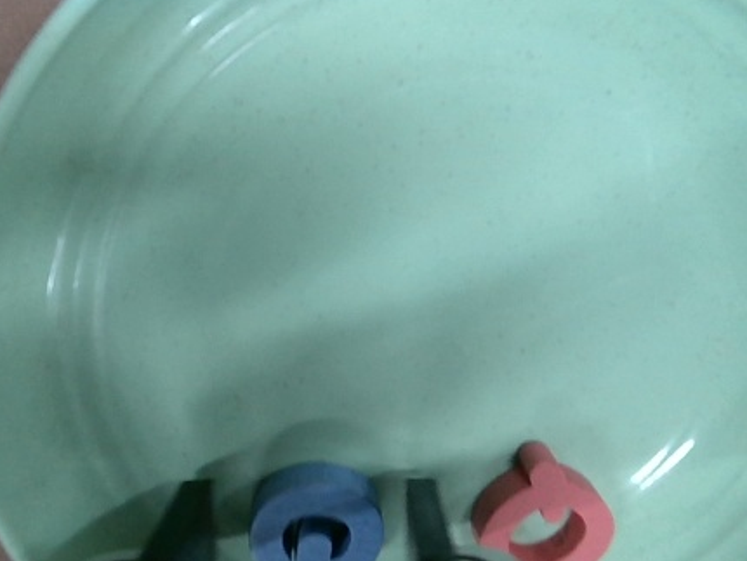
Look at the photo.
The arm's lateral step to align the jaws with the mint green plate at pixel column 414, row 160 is 2cm right.
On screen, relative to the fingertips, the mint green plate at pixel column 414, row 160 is higher.
